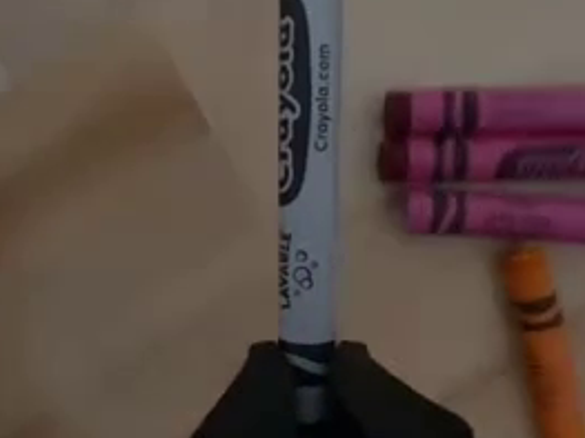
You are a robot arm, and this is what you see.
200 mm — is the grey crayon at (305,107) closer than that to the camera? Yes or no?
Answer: yes
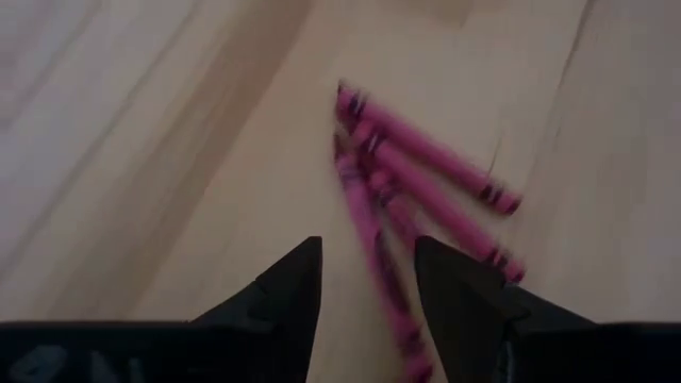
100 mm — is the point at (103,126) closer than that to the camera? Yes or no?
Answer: no
